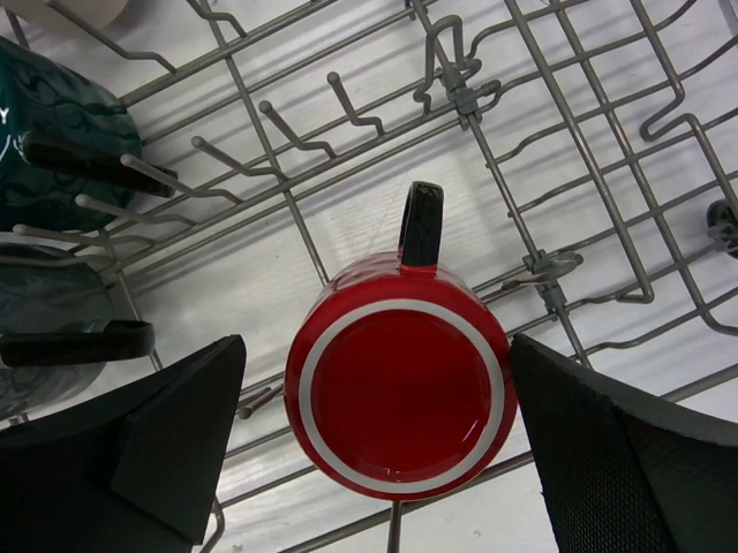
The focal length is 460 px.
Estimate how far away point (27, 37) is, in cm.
29.4
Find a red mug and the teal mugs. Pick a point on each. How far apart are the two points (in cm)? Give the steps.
Red mug: at (398, 398), depth ≈ 15.5 cm
Teal mugs: at (58, 128), depth ≈ 19.1 cm
Offset across the image ≈ 17.8 cm
Depth offset = 19.1 - 15.5 = 3.6 cm
Straight-line distance = sqrt(offset across the image^2 + depth offset^2) = sqrt(17.8^2 + 3.6^2) = 18.2 cm
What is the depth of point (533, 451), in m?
0.125
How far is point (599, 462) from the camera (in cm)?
8.6
